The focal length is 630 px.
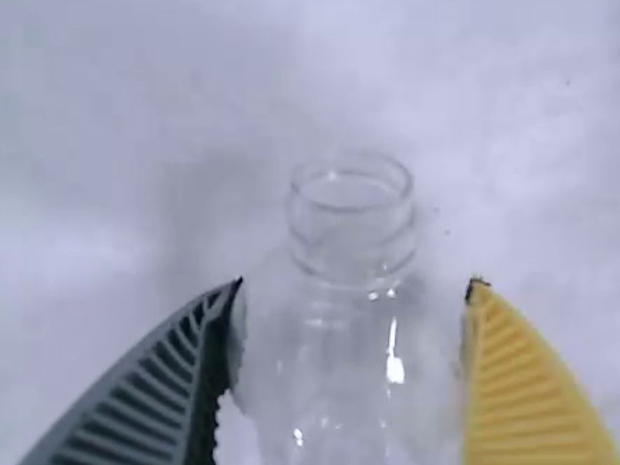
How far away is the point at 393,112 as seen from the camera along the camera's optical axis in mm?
121

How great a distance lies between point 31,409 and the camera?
0.154 metres

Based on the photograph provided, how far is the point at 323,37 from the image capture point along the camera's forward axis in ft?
0.374

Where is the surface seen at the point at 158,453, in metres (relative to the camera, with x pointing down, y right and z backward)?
(0.035, -0.024, -0.102)

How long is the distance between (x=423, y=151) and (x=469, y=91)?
14 millimetres

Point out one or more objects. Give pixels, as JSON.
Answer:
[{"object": "clear open-necked plastic bottle", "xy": [351, 212]}]

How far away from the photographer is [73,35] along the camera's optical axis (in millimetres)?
114

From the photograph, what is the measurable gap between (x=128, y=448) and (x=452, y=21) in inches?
3.60

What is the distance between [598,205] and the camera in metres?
0.130

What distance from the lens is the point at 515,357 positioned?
121 mm

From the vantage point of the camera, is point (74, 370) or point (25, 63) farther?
point (74, 370)

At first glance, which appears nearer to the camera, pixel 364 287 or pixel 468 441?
pixel 468 441

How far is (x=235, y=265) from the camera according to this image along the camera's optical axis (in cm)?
13.6

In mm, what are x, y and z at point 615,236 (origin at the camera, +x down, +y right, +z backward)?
(1, 64, -133)

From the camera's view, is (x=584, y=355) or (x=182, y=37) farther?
(x=584, y=355)

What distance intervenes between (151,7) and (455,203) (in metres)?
0.070

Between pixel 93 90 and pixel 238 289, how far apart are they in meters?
0.051

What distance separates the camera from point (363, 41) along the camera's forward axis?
0.114 m
